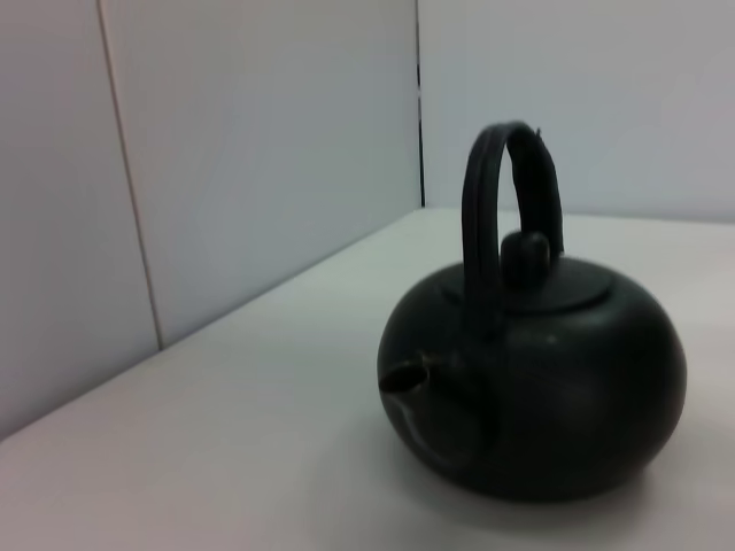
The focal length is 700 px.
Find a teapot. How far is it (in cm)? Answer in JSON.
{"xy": [551, 396], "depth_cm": 26.5}
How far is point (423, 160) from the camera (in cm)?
79.7
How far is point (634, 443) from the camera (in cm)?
27.6
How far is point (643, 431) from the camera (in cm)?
27.7
